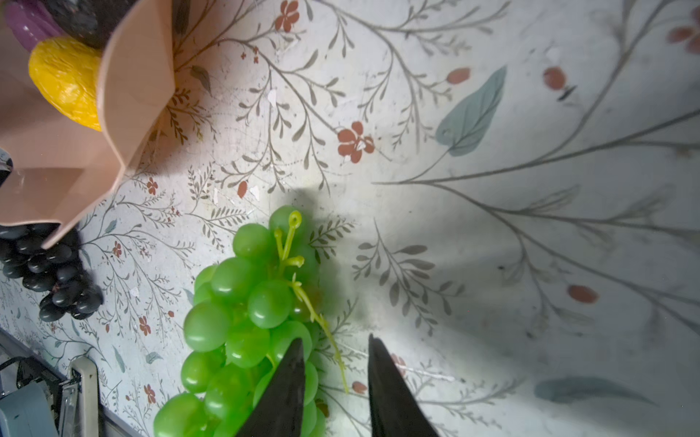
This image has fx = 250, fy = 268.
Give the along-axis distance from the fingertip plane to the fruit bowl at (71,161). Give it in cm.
13.4 cm

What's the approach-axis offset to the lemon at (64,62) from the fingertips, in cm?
10.6 cm

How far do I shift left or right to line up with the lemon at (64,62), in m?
left by 0.159 m

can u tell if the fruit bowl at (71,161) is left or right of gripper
left

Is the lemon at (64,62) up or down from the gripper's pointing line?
up

